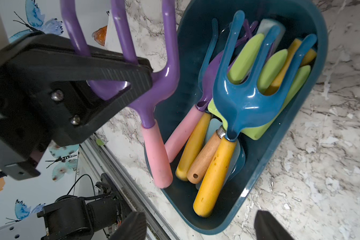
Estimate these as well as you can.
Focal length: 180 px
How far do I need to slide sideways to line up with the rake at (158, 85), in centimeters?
3.1 to the left
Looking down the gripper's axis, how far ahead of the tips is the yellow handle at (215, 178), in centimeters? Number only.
9.5
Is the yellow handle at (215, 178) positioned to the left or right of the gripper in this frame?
right
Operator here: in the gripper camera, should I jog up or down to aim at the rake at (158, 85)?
up
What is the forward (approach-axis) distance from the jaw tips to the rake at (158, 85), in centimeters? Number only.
6.0
